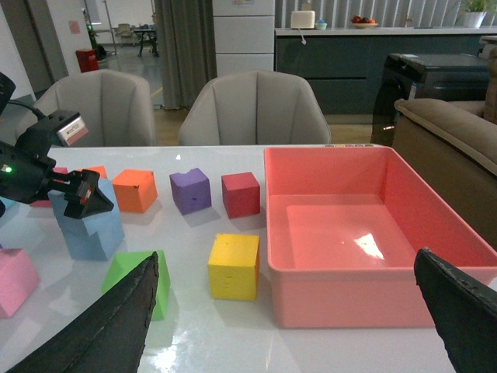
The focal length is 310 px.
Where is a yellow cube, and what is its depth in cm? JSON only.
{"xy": [234, 260], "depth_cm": 38.6}
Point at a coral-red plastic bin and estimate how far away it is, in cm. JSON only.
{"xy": [352, 214], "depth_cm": 57.5}
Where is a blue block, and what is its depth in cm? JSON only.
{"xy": [94, 237], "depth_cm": 44.5}
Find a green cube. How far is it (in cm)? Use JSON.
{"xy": [125, 262], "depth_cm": 38.1}
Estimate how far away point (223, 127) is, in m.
1.060
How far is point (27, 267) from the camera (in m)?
0.415
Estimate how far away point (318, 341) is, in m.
0.360
